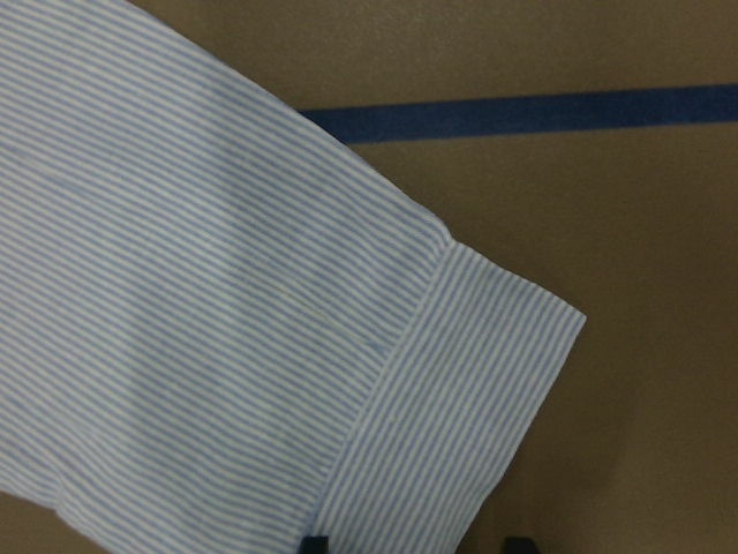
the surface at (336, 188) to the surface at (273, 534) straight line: 0.097 m
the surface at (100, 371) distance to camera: 0.151 m
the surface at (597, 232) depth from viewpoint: 0.146 m
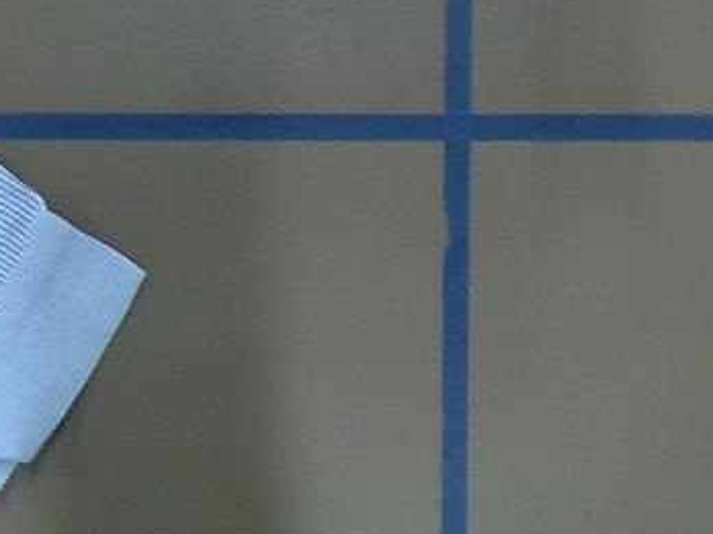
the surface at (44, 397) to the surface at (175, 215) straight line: 0.085 m
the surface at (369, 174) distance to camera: 0.360 m
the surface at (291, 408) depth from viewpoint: 0.361 m
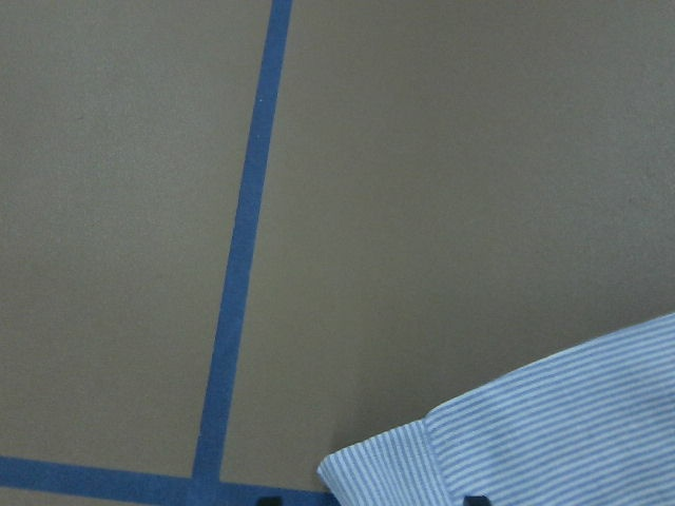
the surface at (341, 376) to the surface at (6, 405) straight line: 0.129 m
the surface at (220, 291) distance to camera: 0.200 m
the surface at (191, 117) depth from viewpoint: 0.229 m
